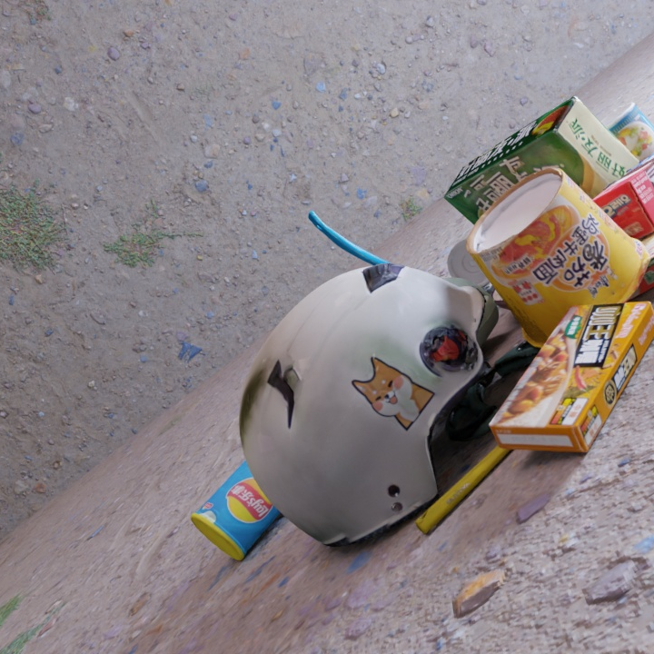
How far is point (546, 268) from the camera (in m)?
0.69
